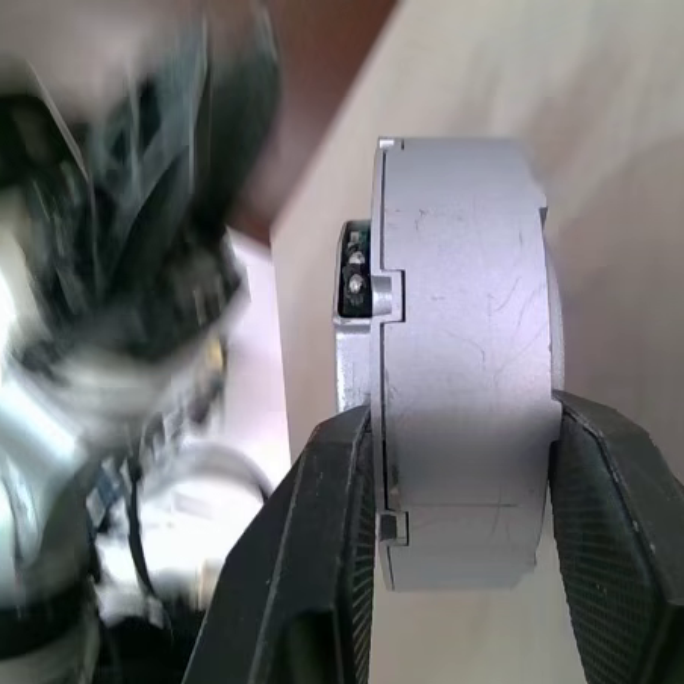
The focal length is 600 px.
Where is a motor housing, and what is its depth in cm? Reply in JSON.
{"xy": [460, 363], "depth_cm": 8.9}
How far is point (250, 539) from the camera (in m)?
0.07
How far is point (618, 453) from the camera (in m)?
0.07
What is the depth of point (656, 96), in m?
0.16
